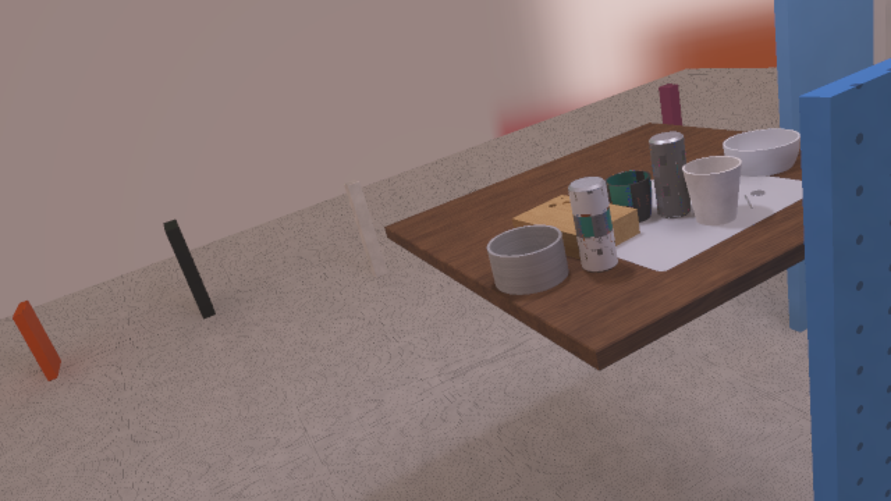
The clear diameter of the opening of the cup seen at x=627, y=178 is 7 centimetres.
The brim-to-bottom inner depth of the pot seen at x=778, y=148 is 5 centimetres.
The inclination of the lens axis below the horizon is 22 degrees.
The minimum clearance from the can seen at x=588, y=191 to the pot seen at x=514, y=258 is 2 centimetres.
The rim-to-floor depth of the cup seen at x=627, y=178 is 6 centimetres.
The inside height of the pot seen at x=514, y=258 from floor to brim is 6 centimetres.
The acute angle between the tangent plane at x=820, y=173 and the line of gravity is 0 degrees.
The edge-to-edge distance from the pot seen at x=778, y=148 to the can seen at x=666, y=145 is 15 centimetres.
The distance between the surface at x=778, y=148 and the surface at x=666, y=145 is 24 centimetres.
